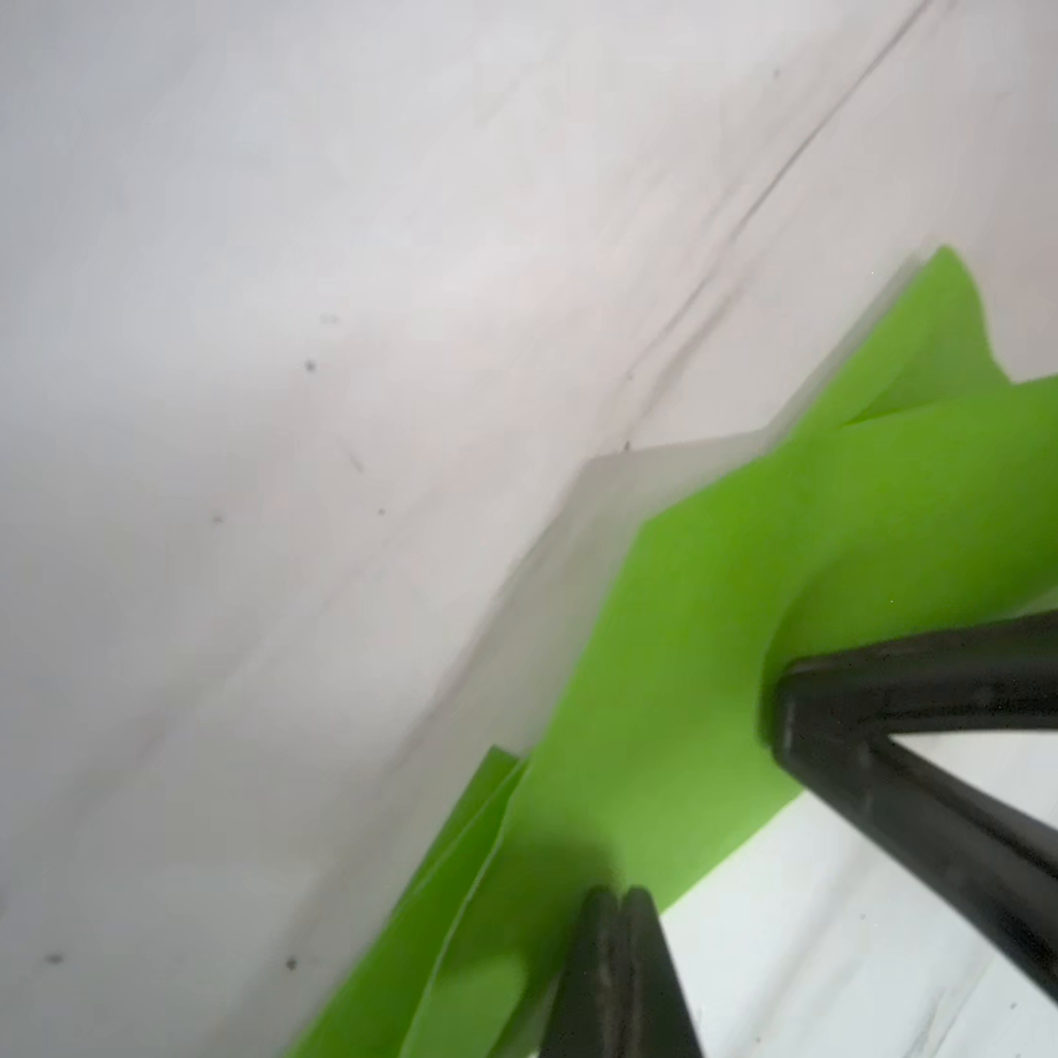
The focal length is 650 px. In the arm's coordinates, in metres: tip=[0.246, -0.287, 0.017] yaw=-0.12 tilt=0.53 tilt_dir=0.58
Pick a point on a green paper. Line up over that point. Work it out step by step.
Green paper: at (816, 574)
Going straight down, the gripper lands at: (586, 895)
Gap right in the picture ≈ 0.040 m
Gap up in the picture ≈ 0.046 m
Picture right, in the arm's axes = (cos(yaw), sin(yaw)) = (cos(-0.12), sin(-0.12)) = (0.993, -0.120)
Picture up, in the arm's axes = (-sin(yaw), cos(yaw)) = (0.120, 0.993)
Move = gap right · picture right + gap up · picture up = 0.040 · (0.993, -0.120) + 0.046 · (0.120, 0.993) = (0.045, 0.041) m
New position = tip + move = (0.246, -0.287) + (0.045, 0.041) = (0.291, -0.246) m
Length of the move = √(0.045² + 0.041²) = 0.061 m
Lined up already (within 0.02 m)? 0.061 ≥ 0.02, so no
